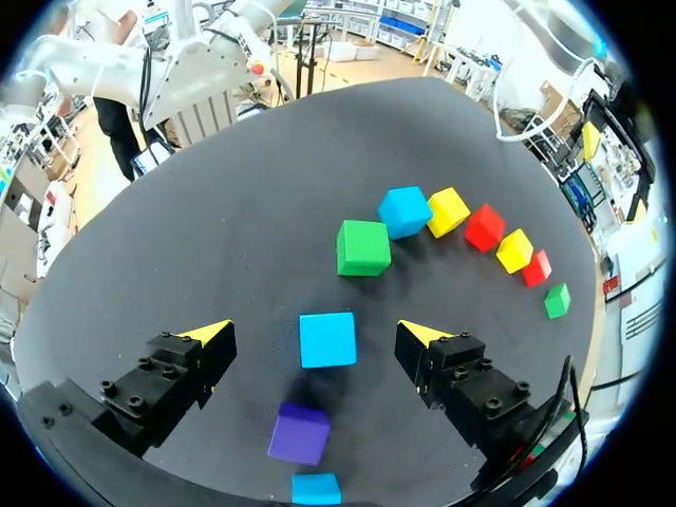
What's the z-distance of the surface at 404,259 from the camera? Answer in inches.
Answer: 6.8
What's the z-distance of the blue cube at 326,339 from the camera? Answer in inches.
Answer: 4.4
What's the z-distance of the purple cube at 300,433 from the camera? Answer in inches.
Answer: 3.4
